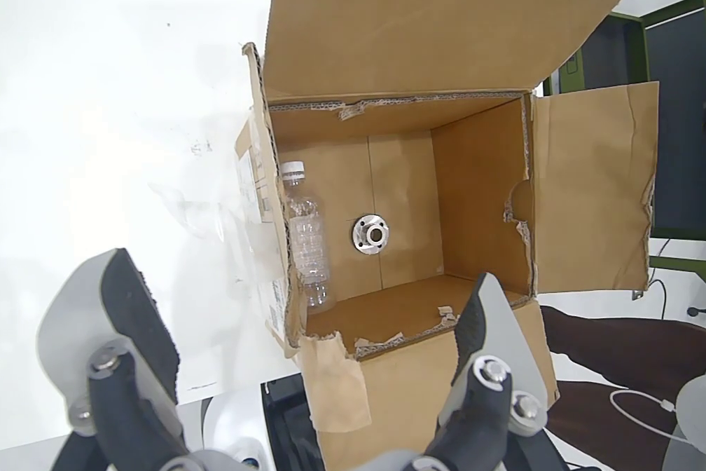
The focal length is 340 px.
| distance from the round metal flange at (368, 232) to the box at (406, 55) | 0.247 m |
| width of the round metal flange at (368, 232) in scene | 0.054 m |
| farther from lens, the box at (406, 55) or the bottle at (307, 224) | The bottle |
